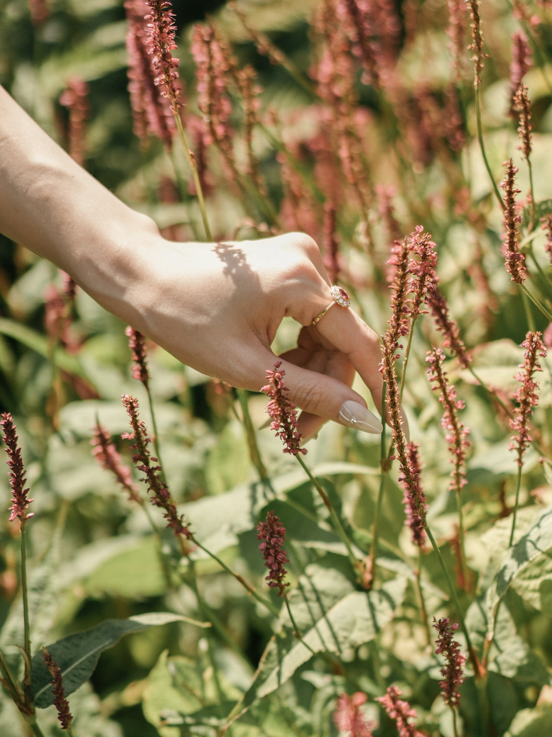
Which of the two, the broad green leaf at (249, 505) or the pink flower spike at (451, 417), is further from the camera?
the broad green leaf

From the image, estimate how long the pink flower spike at (451, 417) really is. I need it in centimetres. No need to be exact.
7 cm

